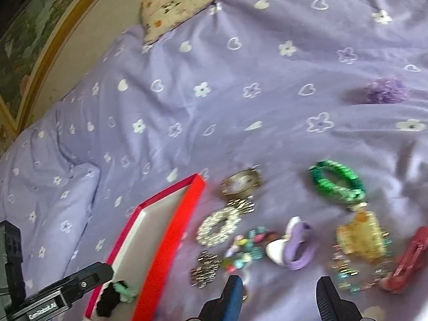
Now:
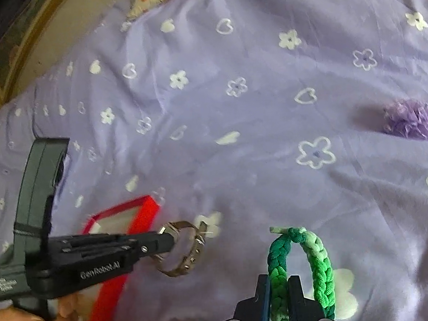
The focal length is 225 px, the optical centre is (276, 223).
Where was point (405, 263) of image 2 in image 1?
[386, 167]
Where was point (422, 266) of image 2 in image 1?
[398, 167]
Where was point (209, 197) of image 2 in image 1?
[248, 163]
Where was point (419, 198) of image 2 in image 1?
[390, 133]
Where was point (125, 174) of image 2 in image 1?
[164, 169]
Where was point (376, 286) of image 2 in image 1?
[370, 181]
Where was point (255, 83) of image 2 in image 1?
[266, 85]
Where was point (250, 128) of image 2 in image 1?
[269, 117]
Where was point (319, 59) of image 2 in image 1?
[313, 60]
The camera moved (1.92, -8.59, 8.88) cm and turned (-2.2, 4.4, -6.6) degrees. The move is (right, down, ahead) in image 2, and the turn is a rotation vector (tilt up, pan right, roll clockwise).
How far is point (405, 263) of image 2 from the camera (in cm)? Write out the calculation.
In image 1: (386, 167)
Lens distortion: too large to triangulate
Depth by eye ~ 14.0 cm
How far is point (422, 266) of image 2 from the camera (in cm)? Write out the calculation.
In image 1: (398, 167)
Lens distortion: too large to triangulate
Depth by eye ~ 13.4 cm
